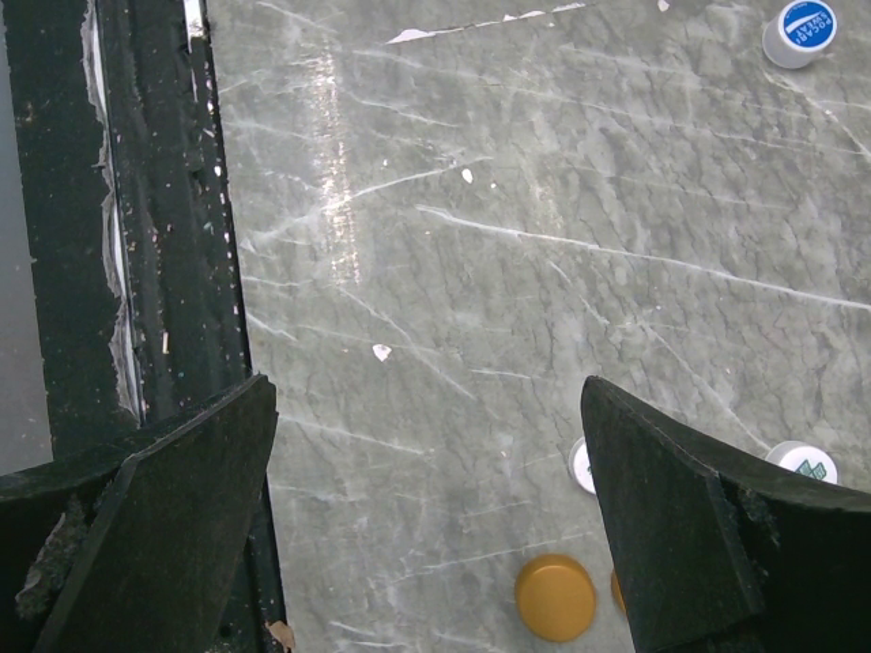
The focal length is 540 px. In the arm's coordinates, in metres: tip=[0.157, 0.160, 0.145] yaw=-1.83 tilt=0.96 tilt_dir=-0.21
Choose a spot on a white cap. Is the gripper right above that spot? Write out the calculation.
White cap: at (803, 459)
Going straight down, the gripper lands at: (453, 379)
Gap right in the picture ~ 0.173 m
Gap up in the picture ~ -0.038 m
Picture right, in the arm's axes = (cos(yaw), sin(yaw)) = (cos(-1.83), sin(-1.83)) = (-0.256, -0.967)
Picture up, in the arm's axes = (-sin(yaw), cos(yaw)) = (0.967, -0.256)
Move = gap right * picture right + gap up * picture up = 0.173 * (-0.256, -0.967) + (-0.038) * (0.967, -0.256) = (-0.081, -0.158) m
Target = tip + move = (0.157, 0.160) + (-0.081, -0.158) = (0.076, 0.002) m
Distance to move = sqrt((-0.081)**2 + (-0.158)**2) = 0.178 m
Lined up (within 0.02 m)? 0.178 >= 0.02, so no
